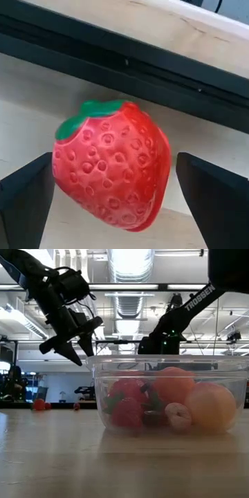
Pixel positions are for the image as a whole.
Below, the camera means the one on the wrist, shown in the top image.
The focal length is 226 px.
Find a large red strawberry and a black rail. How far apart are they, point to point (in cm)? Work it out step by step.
Large red strawberry: pixel (113, 169), depth ≈ 7.2 cm
Black rail: pixel (172, 76), depth ≈ 8.8 cm
Offset across the image ≈ 4.1 cm
Depth offset = 8.8 - 7.2 = 1.6 cm
Total distance = √(offset across the image² + depth offset²) = √(4.1² + 1.6²) = 4.4 cm
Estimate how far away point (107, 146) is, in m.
0.07
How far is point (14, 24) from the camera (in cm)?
8.4
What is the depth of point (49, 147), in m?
0.11
